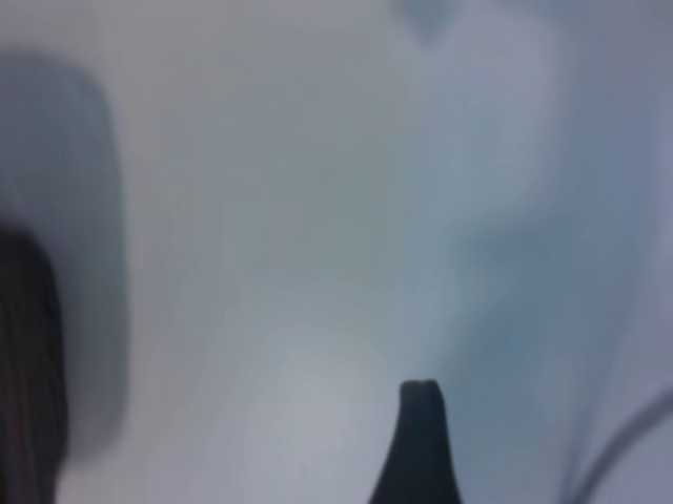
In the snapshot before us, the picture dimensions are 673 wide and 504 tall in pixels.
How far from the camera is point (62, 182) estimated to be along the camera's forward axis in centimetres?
30.8

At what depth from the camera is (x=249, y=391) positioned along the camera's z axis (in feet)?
1.049

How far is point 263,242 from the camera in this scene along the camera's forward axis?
31.0 centimetres

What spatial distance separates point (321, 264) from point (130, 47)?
15.9cm

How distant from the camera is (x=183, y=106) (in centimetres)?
30.1

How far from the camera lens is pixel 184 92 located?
11.80 inches

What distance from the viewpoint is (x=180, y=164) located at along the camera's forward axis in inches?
12.02

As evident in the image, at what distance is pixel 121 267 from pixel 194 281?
0.141 ft

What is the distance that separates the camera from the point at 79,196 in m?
0.309

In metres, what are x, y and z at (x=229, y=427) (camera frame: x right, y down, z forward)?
(-0.066, 0.112, 0.323)

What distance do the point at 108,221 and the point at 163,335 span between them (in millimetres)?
74

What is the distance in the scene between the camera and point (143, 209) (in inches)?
12.26

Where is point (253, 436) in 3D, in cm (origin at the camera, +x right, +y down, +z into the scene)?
(-5.1, 11.7, 32.2)

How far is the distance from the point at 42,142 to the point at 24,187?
28 mm
